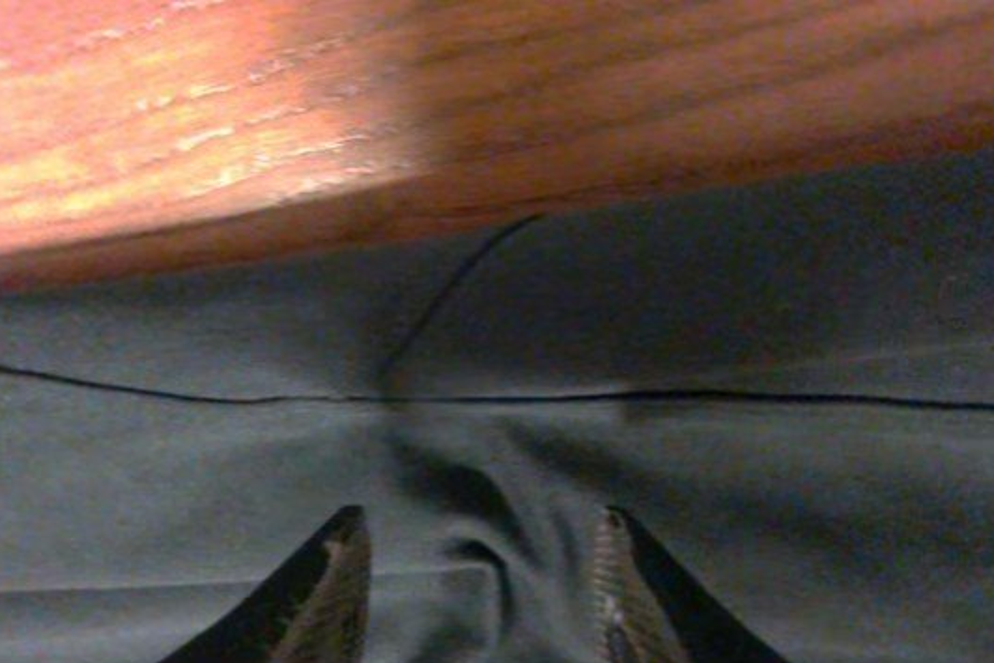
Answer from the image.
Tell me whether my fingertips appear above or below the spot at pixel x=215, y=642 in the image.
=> above
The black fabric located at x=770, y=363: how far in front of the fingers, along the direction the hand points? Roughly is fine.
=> 1 inch
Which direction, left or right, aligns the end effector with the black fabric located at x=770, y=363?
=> right
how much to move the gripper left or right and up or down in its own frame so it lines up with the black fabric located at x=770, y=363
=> 52 mm to the right, 20 mm up
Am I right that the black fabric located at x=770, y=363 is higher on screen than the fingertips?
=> yes
